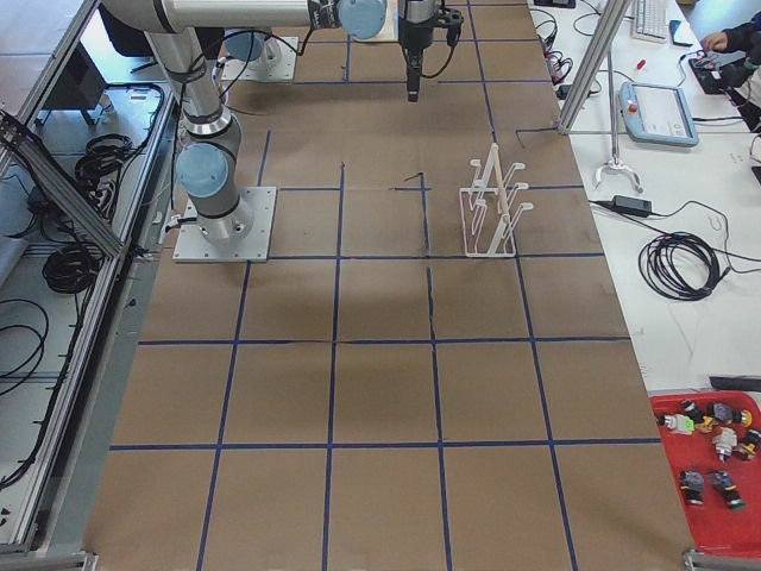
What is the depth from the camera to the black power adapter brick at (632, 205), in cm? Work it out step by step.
Edge pixels: (613, 202), (652, 208)
True size ≈ 11.9 cm
Size in the image = √((652 - 613)² + (208 - 202)²) = 39 px
Focal length ≈ 440 px
Distance from the camera = focal length × true size / size in the image = 440 × 11.9 / 39 = 134.3 cm
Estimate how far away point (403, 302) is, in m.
1.11
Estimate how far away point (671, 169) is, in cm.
142.4
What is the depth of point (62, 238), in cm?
198.6
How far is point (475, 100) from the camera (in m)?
1.49
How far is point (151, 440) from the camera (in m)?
0.95
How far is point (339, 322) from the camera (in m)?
1.09
